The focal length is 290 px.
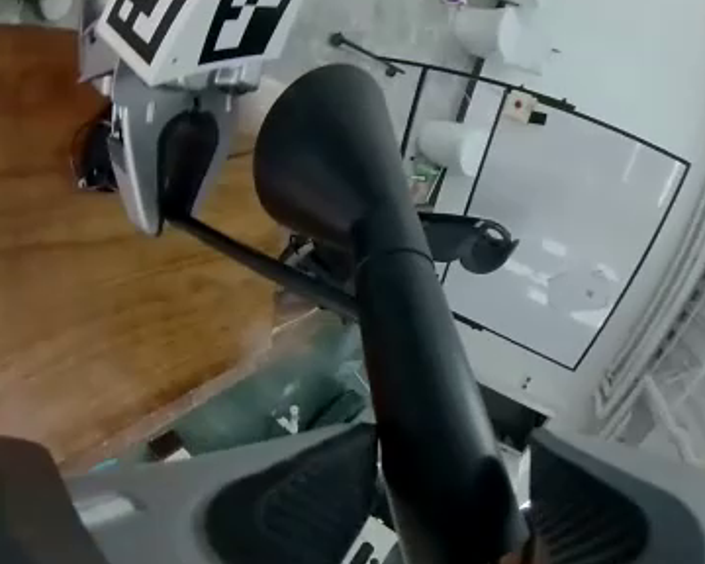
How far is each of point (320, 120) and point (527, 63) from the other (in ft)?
9.379

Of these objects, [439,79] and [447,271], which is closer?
[447,271]

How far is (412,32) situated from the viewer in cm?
170.9

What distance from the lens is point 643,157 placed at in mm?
786

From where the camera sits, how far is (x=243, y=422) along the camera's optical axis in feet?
5.268

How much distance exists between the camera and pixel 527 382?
2.935 meters

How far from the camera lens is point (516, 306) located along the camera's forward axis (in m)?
1.377

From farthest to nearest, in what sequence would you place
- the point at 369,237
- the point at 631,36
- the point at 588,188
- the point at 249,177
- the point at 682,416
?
1. the point at 631,36
2. the point at 682,416
3. the point at 588,188
4. the point at 249,177
5. the point at 369,237

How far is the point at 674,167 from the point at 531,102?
698mm

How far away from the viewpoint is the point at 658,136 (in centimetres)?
153.5

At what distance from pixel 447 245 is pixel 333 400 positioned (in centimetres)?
196.2

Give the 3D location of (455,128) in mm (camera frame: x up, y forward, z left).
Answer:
(1315, 2223, -797)

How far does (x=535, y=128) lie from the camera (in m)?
1.047

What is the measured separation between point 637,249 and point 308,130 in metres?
1.472

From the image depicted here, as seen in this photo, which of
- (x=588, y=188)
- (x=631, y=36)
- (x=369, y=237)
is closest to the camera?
(x=369, y=237)

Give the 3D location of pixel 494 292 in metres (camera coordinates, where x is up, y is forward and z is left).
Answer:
(-0.058, 1.432, -0.740)

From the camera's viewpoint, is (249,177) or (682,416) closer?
(249,177)

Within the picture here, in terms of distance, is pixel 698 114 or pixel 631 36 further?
pixel 631 36

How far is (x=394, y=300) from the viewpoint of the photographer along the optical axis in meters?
0.118

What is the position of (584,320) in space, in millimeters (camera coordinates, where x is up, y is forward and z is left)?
(-198, 1160, -1136)

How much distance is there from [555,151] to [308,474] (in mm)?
1444

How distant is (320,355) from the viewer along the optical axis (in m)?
2.054

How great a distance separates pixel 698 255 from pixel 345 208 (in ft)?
9.853
